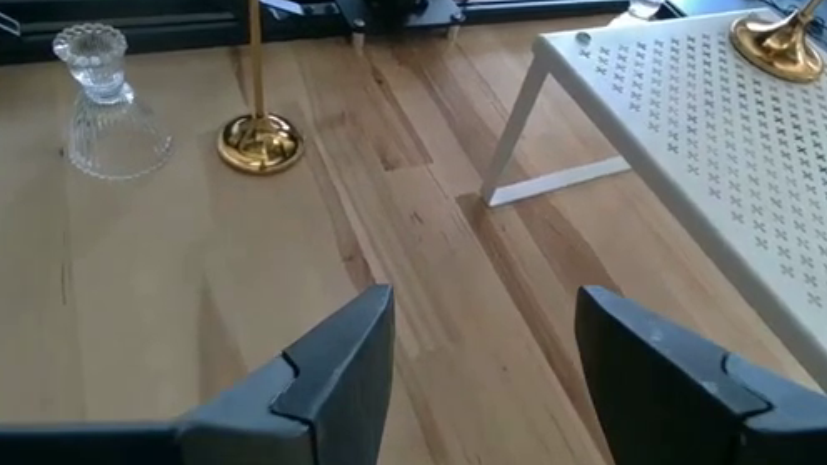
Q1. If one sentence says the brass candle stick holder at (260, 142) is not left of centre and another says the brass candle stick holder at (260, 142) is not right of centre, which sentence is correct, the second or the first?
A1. the second

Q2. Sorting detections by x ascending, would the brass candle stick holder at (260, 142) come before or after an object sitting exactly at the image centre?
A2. before

